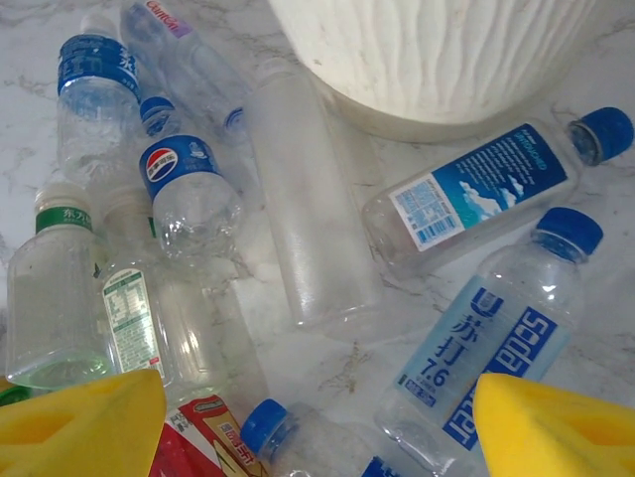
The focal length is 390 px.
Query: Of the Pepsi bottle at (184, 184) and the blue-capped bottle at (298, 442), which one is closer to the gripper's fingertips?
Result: the blue-capped bottle
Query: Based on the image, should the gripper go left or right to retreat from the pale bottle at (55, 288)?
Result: right
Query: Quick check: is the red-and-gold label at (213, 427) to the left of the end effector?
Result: yes
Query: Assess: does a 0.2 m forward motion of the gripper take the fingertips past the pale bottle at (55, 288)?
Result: yes
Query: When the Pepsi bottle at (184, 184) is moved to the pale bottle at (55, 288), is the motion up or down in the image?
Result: down
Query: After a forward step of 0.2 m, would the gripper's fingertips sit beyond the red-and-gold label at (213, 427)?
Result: yes
